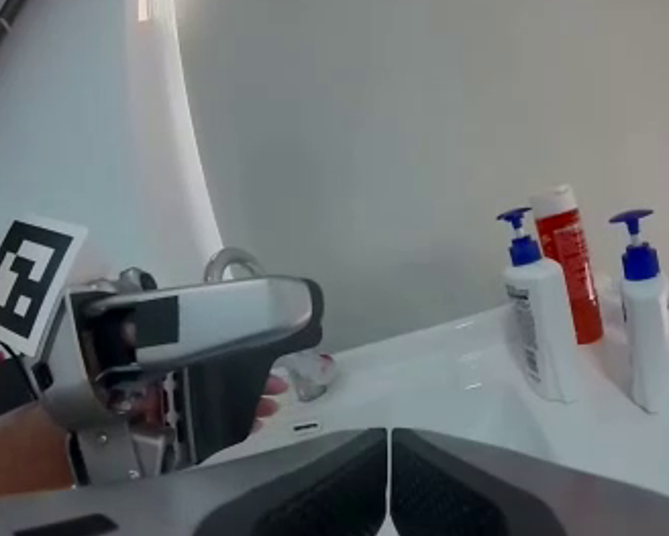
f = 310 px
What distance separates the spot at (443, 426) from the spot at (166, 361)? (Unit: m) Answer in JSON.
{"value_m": 0.294}
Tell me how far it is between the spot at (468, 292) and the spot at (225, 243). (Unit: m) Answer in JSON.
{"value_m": 0.555}
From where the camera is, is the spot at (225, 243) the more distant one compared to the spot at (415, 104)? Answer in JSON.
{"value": true}
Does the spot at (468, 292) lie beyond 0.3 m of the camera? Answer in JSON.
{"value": true}
